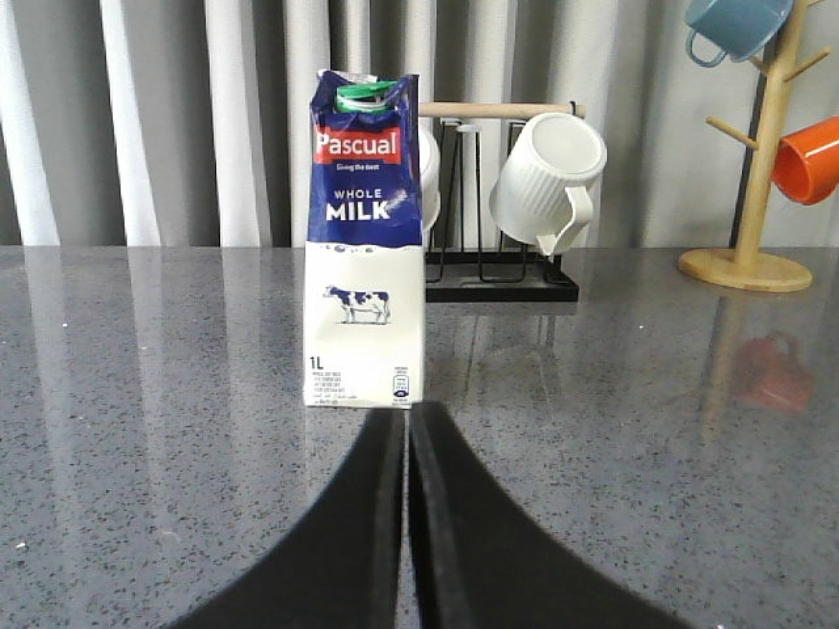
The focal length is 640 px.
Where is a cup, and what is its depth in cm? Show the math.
Position in the image: (540, 202)
Opposite edges: (521, 241), (583, 122)
Apparent span = sqrt((583 - 521)^2 + (241 - 122)^2) = 134 px
True span: about 11.7 cm
Depth = focal length * true span / apparent span = 640 * 11.7 / 134 = 55.9 cm
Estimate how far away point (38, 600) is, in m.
0.256
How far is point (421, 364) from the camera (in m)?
0.393
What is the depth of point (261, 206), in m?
0.753
